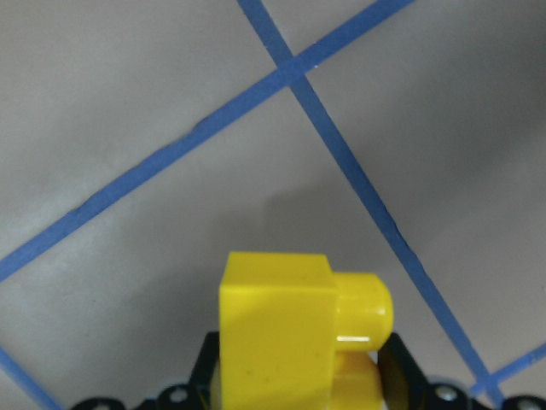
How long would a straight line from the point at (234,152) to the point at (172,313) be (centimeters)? 10.5
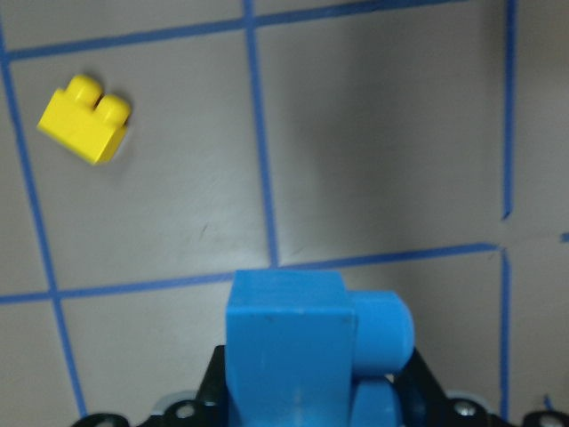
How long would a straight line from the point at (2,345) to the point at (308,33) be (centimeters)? 48.3
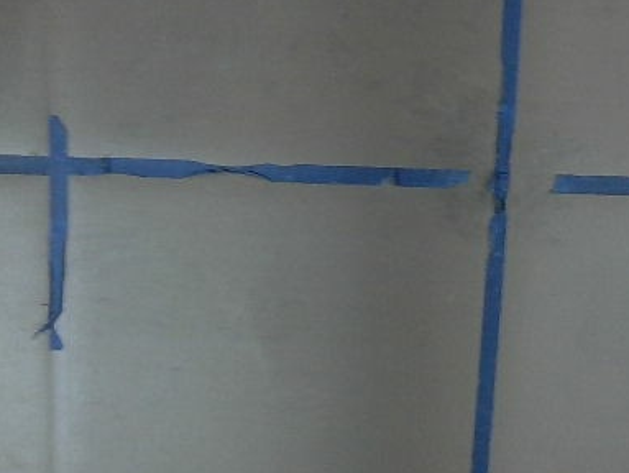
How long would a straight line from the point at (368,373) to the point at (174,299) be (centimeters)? 11.6
